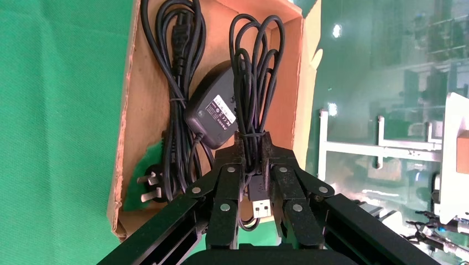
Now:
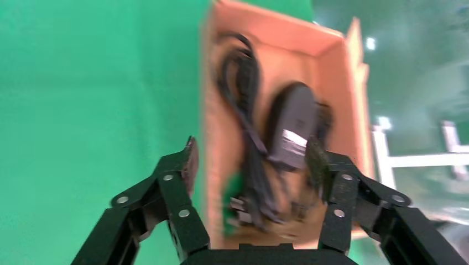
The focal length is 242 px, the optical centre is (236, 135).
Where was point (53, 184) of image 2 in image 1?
out of view
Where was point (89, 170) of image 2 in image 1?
out of view
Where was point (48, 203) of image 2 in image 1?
out of view
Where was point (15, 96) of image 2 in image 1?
out of view
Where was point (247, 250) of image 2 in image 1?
on the gripper
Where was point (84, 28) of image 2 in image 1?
out of view
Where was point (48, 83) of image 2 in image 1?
out of view
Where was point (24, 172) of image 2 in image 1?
out of view
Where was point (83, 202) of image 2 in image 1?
out of view
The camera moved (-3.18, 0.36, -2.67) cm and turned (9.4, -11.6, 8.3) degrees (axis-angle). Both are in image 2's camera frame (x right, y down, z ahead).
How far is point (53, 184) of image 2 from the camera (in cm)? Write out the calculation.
Same point in image 1: out of view, so can't triangulate
Depth ≈ 19.9 cm
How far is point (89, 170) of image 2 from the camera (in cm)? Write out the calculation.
Same point in image 1: out of view, so can't triangulate
Depth ≈ 21.2 cm
